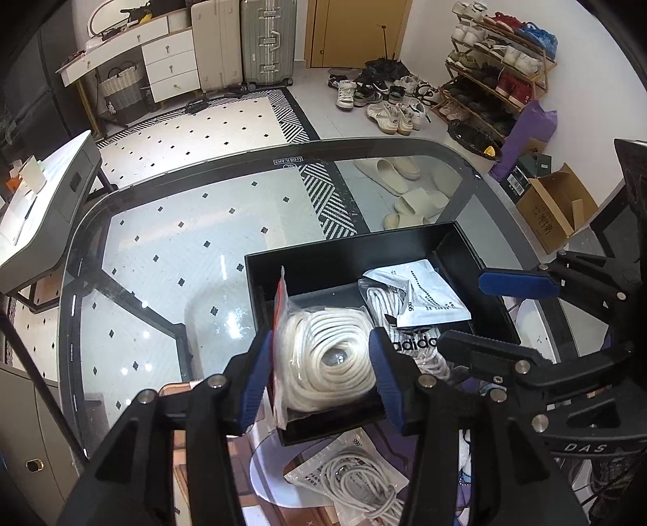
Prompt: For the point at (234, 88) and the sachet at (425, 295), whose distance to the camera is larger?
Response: the point at (234, 88)

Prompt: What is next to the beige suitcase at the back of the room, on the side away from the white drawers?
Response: A grey suitcase is standing next to it.

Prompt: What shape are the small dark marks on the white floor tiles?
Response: They are small diamonds.

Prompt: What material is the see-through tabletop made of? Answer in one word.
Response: Glass

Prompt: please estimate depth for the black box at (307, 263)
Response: 6.8 in

